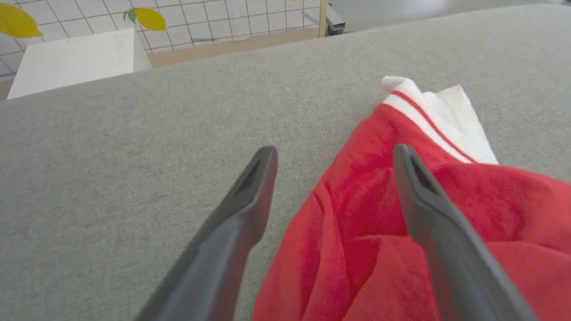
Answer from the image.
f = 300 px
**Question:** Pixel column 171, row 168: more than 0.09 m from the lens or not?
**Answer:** Yep.

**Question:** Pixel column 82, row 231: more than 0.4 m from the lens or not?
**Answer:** Nope.

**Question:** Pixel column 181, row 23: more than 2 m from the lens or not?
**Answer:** Nope.

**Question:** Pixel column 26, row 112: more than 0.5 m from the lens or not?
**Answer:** Nope.

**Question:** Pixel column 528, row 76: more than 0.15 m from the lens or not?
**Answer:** Yep.

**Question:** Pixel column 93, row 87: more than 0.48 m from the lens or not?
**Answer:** Nope.

